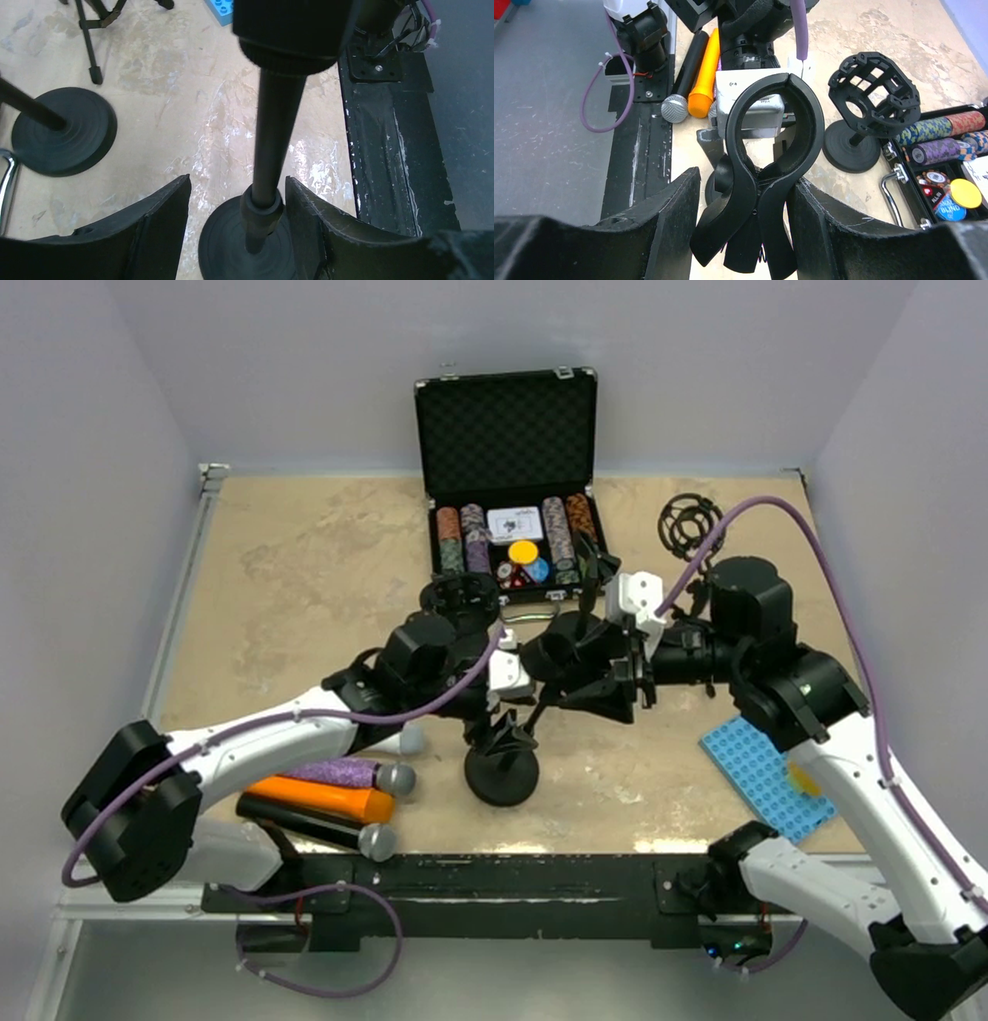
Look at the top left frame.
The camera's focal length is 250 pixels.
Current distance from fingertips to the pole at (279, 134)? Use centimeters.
7.1 centimeters
